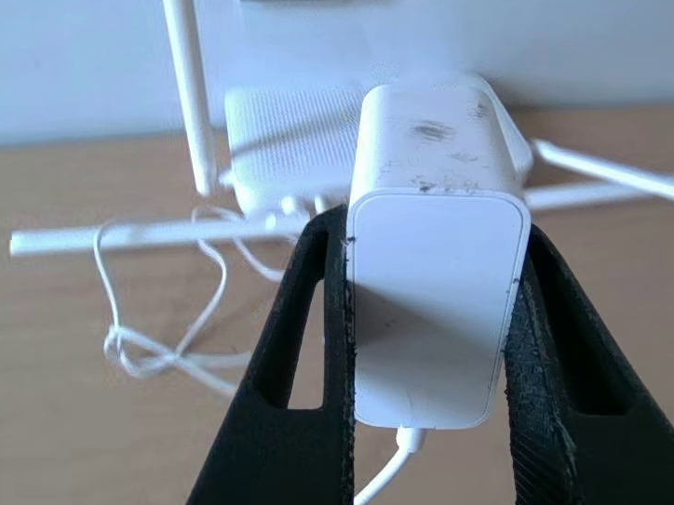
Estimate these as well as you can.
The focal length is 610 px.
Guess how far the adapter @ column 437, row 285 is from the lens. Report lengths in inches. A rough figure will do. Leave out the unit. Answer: 4
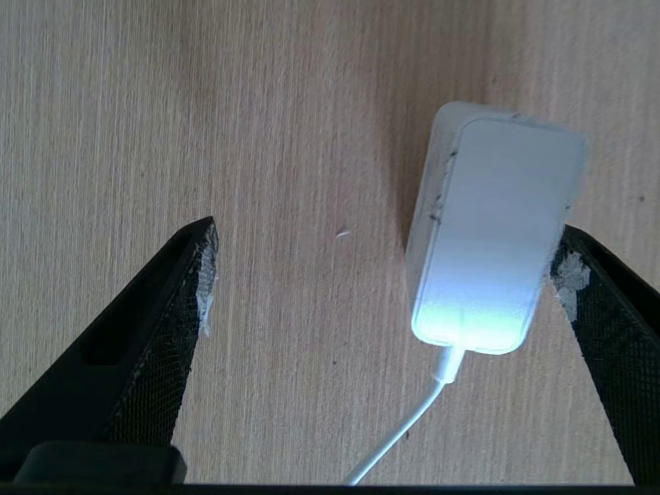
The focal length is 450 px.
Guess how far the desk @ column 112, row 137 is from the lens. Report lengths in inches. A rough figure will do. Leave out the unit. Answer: 6
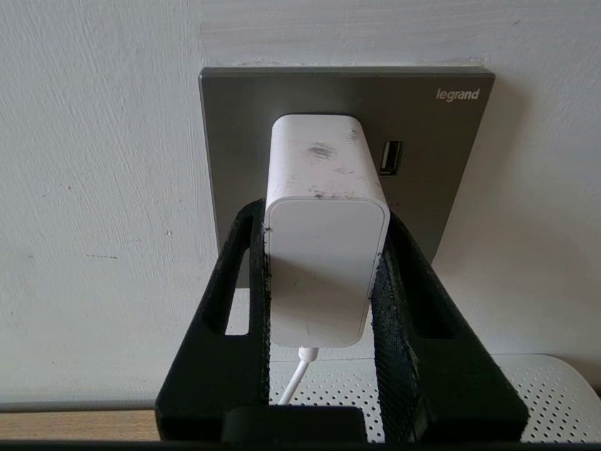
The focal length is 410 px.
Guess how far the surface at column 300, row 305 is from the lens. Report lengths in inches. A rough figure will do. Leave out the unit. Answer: 4
